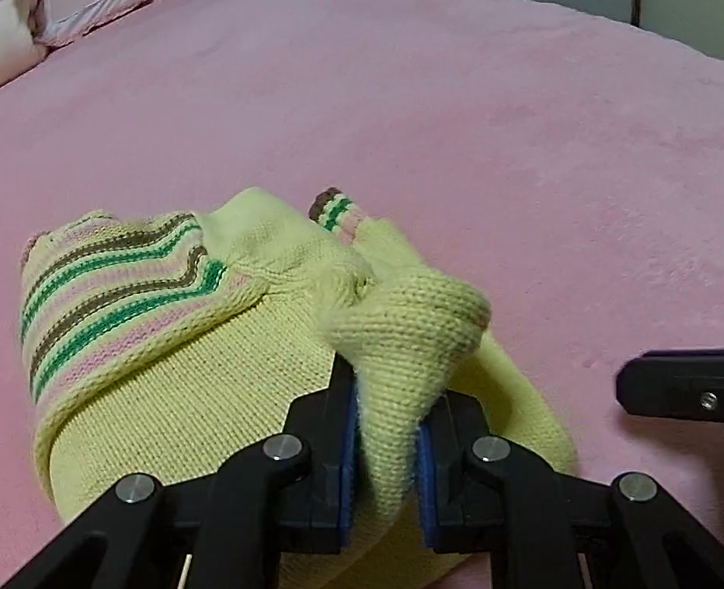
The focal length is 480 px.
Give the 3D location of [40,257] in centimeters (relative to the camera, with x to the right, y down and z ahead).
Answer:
(-14.2, -1.2, 17.7)

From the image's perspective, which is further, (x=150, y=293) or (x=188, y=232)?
(x=188, y=232)

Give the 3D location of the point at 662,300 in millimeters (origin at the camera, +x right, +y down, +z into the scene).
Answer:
(132, 6, 181)

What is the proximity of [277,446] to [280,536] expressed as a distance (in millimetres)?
17

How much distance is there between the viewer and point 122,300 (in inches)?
5.86

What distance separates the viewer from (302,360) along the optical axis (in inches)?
5.41

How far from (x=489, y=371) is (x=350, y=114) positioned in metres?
0.275

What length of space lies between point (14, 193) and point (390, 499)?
1.652 feet

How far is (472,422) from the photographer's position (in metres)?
0.091

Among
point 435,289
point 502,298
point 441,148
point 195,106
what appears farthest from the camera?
point 195,106

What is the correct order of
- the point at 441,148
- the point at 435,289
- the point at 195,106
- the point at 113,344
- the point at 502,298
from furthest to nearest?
the point at 195,106
the point at 441,148
the point at 502,298
the point at 113,344
the point at 435,289

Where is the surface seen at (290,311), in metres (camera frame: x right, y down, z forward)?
(-0.023, 0.006, 0.153)

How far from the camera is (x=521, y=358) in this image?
0.184m

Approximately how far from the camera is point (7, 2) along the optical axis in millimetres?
750

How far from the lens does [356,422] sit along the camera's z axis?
0.094 meters

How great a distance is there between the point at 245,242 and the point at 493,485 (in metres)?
0.128

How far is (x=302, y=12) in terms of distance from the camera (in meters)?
0.627

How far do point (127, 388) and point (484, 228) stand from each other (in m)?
0.184

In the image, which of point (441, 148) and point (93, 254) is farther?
point (441, 148)

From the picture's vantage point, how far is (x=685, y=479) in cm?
12.9

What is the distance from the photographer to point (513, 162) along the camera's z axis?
27.5 centimetres

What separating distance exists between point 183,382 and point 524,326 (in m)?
0.136
